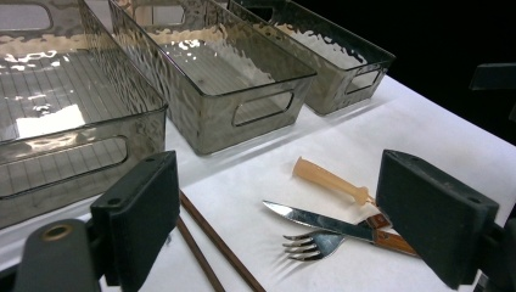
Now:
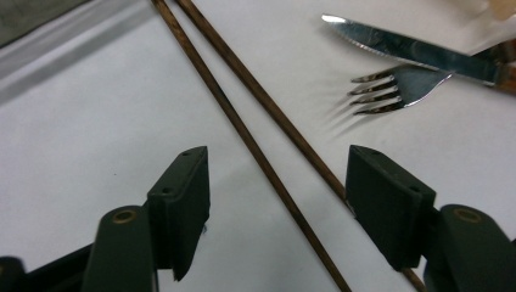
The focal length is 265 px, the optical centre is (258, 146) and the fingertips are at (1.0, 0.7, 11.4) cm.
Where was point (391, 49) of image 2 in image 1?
[306, 220]
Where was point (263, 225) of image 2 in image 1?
out of view
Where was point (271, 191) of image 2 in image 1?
out of view
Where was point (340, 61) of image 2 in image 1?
[276, 228]
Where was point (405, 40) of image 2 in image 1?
[314, 215]
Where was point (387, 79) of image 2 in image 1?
[308, 239]
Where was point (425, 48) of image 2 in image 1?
[327, 220]
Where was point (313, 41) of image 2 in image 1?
[258, 216]
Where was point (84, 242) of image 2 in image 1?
out of view
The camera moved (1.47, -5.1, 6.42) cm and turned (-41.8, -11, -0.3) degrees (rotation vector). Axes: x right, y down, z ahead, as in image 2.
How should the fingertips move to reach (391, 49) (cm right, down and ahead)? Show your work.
Match in image 1: (306, 220)
Lens distortion: small
Without the rotation = (306, 220) rotated by (41.8, 11, 0.3) degrees = (370, 14)
Disparity in y = 14 - 49 = -35 px
Pixels from centre = 14 - 146 = -132 px
Depth = (focal length * move down - pixels from centre * move ahead) / disparity = (265 * (-5.1) - (-132) * 6.42) / (-35) = (-1351.5 - (-847.44)) / (-35) = -504.06 / (-35) = 14.4 cm
Right of the camera = (x - centre x) * depth / focal length = (391 - 258) * 14.4 / 265 = 7.2 cm
Down from the camera = (y - centre y) * depth / focal length = (49 - 146) * 14.4 / 265 = -5.3 cm
Offset = (right, down, depth) - fingertips = (7.2, -5.3, 14.4) - (1.0, 0.7, 11.4) = (6.2, -6.0, 3.0) cm
If I closed now, would that point be between the fingertips? no
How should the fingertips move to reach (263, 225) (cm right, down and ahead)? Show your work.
Match in image 1: out of view, so can't triangulate
Estimated depth: about 14.6 cm
Right of the camera = (x - centre x) * depth / focal length = (263 - 258) * 14.6 / 265 = 0.3 cm
Down from the camera = (y - centre y) * depth / focal length = (225 - 146) * 14.6 / 265 = 4.4 cm
Offset = (right, down, depth) - fingertips = (0.3, 4.4, 14.6) - (1.0, 0.7, 11.4) = (-0.7, 3.7, 3.2) cm
If I closed now, would that point be between the fingertips? no
